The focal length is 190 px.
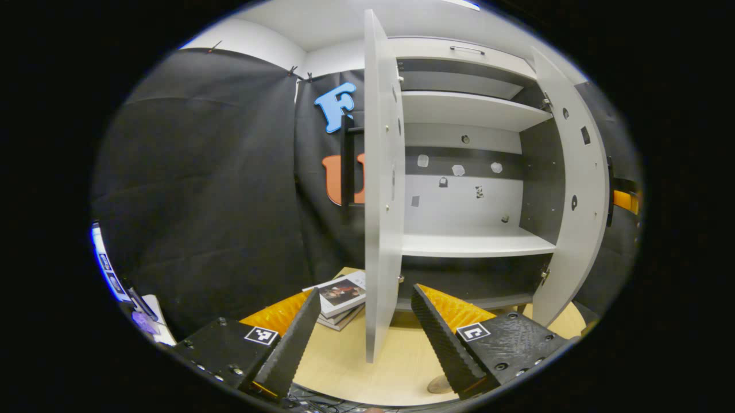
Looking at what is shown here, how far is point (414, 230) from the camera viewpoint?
1.887 ft

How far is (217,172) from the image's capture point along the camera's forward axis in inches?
21.19

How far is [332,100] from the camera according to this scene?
86.5 centimetres

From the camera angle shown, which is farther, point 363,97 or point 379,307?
point 363,97

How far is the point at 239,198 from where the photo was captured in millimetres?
642

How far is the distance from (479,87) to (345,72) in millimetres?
795

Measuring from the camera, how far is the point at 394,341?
0.389 meters

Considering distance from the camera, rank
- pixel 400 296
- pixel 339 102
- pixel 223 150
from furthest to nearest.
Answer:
pixel 339 102, pixel 223 150, pixel 400 296

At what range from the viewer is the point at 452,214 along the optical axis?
62.7cm

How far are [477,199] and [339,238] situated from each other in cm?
72.7

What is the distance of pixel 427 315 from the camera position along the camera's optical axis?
10.0cm

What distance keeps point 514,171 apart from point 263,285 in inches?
49.02

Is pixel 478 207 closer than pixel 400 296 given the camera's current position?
No

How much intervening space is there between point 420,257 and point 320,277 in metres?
0.699

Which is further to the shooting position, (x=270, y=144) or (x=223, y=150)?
(x=270, y=144)

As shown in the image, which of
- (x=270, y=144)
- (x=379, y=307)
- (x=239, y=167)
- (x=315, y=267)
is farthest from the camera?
(x=315, y=267)

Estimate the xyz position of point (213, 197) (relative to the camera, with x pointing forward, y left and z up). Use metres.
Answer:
(0.534, 0.606, 0.054)

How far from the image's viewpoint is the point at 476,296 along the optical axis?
0.404 meters

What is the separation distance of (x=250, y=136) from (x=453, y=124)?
2.767ft

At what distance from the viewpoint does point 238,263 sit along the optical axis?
62.7 centimetres

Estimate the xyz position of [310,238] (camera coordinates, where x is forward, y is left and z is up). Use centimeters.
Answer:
(99.9, 31.9, -18.9)

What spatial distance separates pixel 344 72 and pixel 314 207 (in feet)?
3.167

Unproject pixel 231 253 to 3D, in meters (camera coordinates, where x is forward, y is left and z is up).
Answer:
(0.605, 0.577, -0.217)
